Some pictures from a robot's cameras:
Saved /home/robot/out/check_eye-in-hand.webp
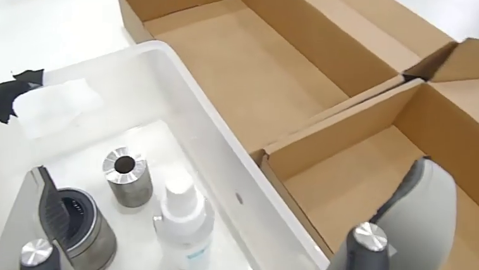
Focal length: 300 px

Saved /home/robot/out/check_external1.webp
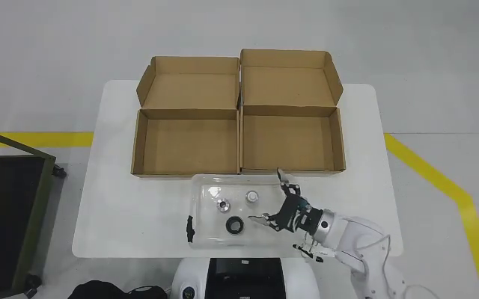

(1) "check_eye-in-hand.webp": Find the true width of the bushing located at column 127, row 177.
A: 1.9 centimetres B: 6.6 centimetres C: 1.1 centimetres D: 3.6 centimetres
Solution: D
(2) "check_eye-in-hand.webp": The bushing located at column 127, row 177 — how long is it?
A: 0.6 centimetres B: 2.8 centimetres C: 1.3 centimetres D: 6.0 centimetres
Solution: D
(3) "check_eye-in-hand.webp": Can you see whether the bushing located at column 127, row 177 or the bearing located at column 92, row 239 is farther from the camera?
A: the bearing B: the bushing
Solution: B
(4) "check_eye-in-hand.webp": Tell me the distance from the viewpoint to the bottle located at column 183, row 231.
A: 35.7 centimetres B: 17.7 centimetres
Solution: B
